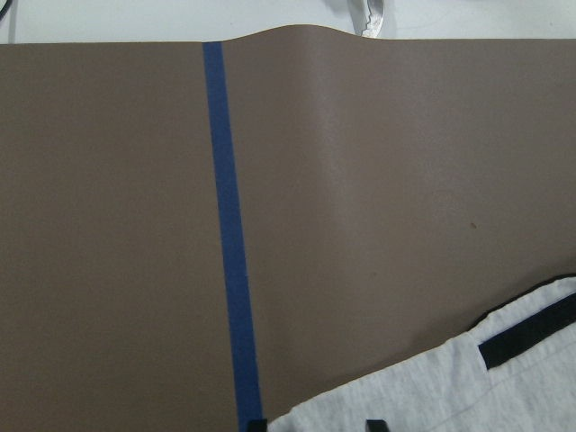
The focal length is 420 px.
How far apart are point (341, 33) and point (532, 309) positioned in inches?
6.98

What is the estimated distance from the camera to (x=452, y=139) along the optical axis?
0.23 meters

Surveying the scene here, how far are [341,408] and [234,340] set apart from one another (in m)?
0.05

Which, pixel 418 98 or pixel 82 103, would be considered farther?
pixel 418 98

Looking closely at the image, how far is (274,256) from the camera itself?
0.19 m

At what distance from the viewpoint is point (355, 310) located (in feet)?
0.62

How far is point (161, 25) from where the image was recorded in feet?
1.17

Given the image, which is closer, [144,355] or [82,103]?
[144,355]

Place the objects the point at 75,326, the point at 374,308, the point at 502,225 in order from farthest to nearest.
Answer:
the point at 502,225 → the point at 374,308 → the point at 75,326

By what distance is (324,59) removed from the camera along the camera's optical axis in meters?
0.23

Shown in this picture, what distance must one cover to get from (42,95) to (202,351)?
0.476ft

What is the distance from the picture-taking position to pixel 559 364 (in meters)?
0.19

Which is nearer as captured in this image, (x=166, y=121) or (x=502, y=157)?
(x=166, y=121)

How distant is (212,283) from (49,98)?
0.12m

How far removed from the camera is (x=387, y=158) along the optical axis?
21.9 cm

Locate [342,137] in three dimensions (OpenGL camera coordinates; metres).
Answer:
(0.028, 0.043, -0.219)

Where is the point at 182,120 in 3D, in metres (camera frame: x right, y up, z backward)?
(-0.053, 0.049, -0.209)

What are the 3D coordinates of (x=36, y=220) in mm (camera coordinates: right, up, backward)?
(-110, -1, -183)

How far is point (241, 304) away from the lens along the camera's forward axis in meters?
0.18

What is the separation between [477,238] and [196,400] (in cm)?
15.3

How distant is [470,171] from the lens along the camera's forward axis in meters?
0.22

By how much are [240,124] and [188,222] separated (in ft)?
0.19

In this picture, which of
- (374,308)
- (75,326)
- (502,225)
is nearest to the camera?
(75,326)
